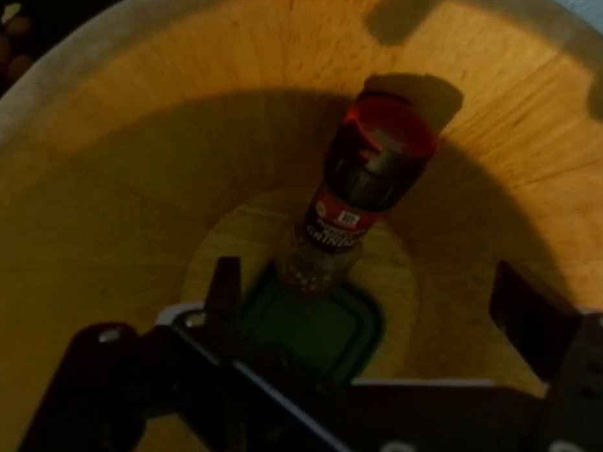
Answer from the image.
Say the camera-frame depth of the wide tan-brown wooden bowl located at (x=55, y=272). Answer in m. Approximately 0.190 m.
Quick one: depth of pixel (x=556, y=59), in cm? Approximately 18.0 cm.
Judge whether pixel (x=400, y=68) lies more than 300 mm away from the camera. No.
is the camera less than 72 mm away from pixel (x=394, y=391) No.
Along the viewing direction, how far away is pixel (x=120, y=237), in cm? Approximately 22.3 cm.
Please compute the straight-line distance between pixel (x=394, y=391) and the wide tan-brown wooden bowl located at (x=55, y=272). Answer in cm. Approximately 15.3 cm.
